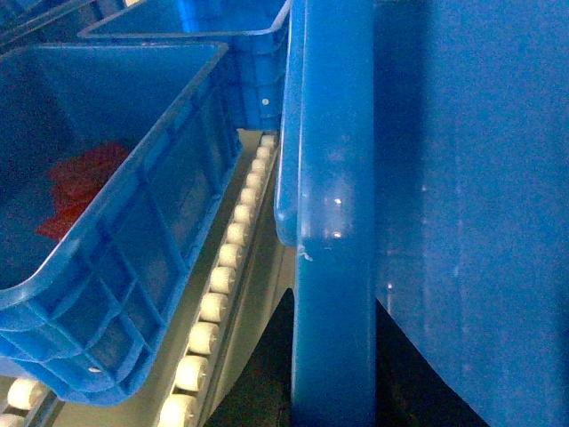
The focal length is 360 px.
* **the roller rail @ <222, 277> depth (inches):** 16.0
* **straight-line distance the roller rail @ <222, 277> to the surface at <440, 322> (inches):** 10.1
* **Euclidean the surface at <363, 69>–the surface at <349, 274> (inches):** 1.7
* **the surface at <363, 69> range from camera (inches):** 3.0
* **the surface at <349, 274> distance from viewpoint (inches):** 2.6
* **the surface at <56, 98> camera distance (inches):** 22.2
* **distance camera to the surface at <104, 360> (inches):** 10.8
